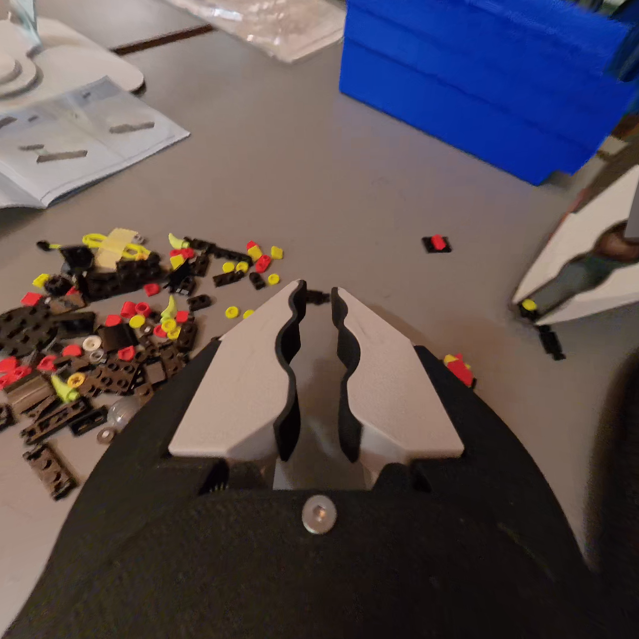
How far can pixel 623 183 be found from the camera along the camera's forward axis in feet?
0.56

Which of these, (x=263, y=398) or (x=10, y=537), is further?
(x=10, y=537)

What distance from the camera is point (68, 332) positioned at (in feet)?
0.56

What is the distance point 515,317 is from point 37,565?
31.7 centimetres

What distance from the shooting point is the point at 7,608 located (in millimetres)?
120

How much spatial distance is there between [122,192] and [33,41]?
0.22 meters

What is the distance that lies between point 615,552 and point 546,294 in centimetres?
17.6

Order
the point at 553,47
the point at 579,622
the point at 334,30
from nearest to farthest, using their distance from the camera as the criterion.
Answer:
the point at 579,622 → the point at 553,47 → the point at 334,30

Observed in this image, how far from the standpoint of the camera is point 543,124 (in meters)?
0.28

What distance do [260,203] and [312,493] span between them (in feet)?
0.79

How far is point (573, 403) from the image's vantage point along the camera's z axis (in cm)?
20.4

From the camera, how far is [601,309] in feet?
0.58

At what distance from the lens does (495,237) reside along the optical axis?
0.28 metres

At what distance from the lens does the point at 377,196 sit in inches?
10.93

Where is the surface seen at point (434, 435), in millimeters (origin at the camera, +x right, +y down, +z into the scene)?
(27, 27, 67)

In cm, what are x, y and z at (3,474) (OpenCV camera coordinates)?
(-14.7, 7.2, 14.0)

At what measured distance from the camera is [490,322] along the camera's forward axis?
0.23m

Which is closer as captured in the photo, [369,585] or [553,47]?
[369,585]

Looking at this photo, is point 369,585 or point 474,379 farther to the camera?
point 474,379

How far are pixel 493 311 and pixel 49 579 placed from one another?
0.27m

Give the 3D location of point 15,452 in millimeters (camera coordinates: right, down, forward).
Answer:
(-146, 64, 144)

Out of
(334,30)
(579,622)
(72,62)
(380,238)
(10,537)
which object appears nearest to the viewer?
(579,622)

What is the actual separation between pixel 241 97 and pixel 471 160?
27.0 centimetres
